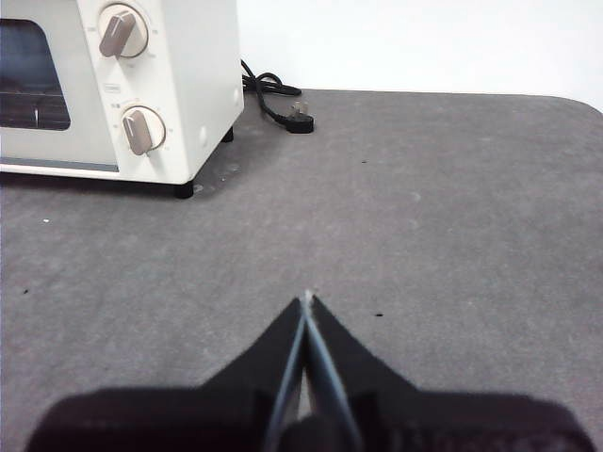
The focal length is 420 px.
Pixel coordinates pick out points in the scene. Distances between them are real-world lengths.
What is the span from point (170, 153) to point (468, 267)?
0.864ft

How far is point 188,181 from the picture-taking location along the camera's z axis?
384 millimetres

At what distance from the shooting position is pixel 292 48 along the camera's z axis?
2.291 ft

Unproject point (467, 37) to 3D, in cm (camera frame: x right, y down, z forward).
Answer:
(24.7, -29.3, 66.6)

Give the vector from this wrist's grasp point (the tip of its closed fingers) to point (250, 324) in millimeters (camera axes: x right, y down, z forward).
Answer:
(-39, 40, 146)

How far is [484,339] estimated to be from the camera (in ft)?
0.897

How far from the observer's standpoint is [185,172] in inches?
14.77

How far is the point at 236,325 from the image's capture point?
0.279 metres

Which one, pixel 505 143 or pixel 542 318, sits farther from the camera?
pixel 505 143

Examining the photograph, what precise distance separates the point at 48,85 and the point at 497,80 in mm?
640

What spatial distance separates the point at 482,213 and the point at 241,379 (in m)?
0.369

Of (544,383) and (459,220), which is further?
(459,220)

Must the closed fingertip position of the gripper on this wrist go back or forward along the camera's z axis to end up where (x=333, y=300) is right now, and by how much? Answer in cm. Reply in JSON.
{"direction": "forward", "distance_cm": 16.6}

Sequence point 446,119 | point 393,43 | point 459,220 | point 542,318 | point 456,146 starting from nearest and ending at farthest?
point 542,318 → point 459,220 → point 456,146 → point 446,119 → point 393,43

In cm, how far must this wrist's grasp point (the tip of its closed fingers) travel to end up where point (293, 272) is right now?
19.2

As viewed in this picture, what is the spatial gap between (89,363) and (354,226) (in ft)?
0.748

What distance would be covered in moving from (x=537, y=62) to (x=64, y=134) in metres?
0.675

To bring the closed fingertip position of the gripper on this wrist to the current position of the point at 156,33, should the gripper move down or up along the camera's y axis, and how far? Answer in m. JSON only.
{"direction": "up", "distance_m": 0.166}

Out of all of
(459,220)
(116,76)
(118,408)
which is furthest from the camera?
(459,220)

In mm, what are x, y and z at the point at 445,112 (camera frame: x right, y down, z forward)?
(205, -169, 641)

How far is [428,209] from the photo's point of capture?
40.6 centimetres

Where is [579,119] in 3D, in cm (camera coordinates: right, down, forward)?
(39.8, -15.5, 62.7)

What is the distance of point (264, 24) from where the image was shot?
68.1cm

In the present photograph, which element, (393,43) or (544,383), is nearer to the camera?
(544,383)

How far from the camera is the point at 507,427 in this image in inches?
2.09

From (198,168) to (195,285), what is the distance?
0.133 m

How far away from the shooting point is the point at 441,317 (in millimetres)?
289
